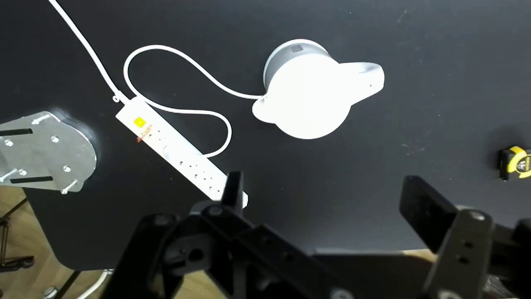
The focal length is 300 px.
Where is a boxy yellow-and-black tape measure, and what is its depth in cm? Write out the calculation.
Position in the image: (516, 163)
Opposite edges: (514, 145), (514, 173)
Apparent span = 173 - 145 = 28 px
Actual span ≈ 5.7 cm
Distance = focal length × actual span / apparent span = 300 × 5.7 / 28 = 61.1 cm
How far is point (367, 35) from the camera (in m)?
0.560
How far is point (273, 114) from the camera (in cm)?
43.9
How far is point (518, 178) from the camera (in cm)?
68.2
